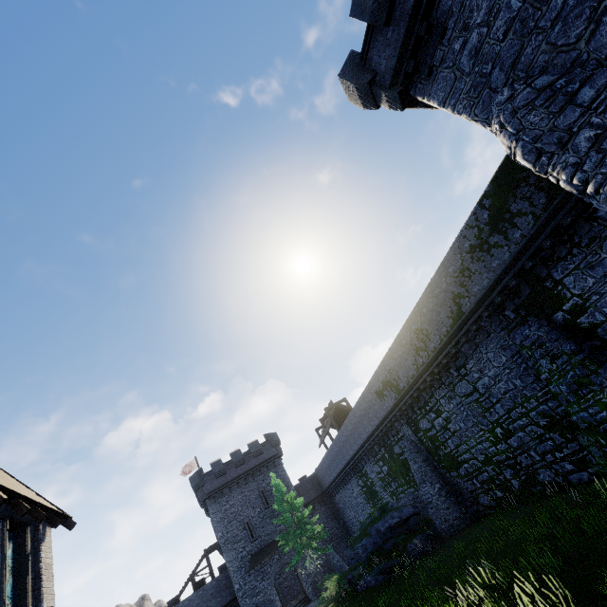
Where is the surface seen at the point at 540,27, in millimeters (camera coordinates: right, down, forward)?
(6122, -7152, 7852)

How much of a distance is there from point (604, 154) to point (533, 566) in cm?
1145

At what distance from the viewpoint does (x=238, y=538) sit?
3400 centimetres

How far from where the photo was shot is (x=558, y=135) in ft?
25.0

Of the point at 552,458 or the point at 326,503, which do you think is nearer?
the point at 552,458

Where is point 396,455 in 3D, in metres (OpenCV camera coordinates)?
(7.49, 12.20, 24.33)

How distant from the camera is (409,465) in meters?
23.3

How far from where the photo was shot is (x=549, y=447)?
13.8m

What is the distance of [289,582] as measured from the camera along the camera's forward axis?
38031 millimetres

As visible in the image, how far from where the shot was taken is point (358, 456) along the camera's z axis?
29250mm

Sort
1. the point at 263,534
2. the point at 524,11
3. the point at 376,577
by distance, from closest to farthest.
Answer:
the point at 524,11
the point at 376,577
the point at 263,534

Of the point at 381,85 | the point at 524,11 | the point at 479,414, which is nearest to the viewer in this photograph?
the point at 524,11

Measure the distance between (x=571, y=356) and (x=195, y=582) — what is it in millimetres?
44437

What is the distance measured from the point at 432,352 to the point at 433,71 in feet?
43.3

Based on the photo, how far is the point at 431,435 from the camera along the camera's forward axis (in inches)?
798

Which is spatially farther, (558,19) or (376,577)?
(376,577)

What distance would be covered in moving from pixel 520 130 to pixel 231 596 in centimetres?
4616

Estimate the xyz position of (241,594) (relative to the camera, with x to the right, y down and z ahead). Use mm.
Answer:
(-6339, 29662, 30969)

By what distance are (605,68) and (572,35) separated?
121 centimetres

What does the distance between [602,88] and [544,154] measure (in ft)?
5.02

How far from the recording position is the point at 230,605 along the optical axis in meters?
32.5

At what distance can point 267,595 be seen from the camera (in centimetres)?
3120

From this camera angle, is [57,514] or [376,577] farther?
[376,577]
